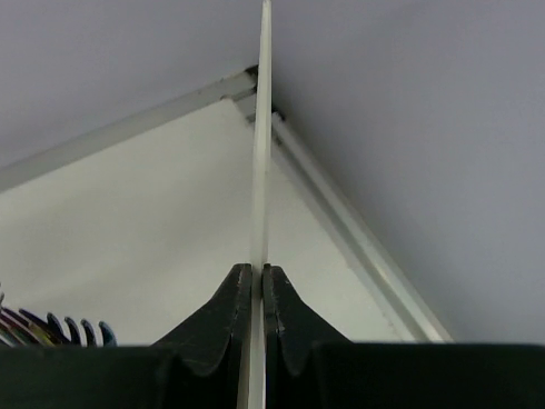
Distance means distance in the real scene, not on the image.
[INFO] measured distance pixel (75, 9) to pixel (190, 133): 5 in.
[INFO] measured distance pixel (50, 116) to pixel (105, 367): 15 in.
[INFO] measured distance pixel (9, 201) to pixel (349, 293): 11 in.
[INFO] pixel (75, 9) depth value: 12 in.
